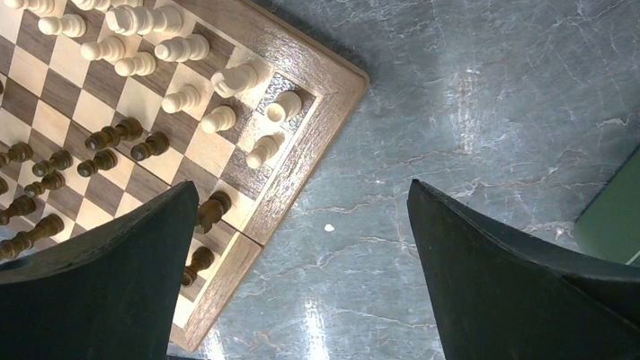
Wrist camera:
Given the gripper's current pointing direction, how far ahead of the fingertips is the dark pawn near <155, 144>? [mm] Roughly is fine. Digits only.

91

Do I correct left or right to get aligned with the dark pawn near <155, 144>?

left

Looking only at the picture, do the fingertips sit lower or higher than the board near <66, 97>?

lower

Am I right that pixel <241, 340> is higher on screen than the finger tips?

no

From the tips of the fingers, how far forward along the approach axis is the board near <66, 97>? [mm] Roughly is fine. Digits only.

132

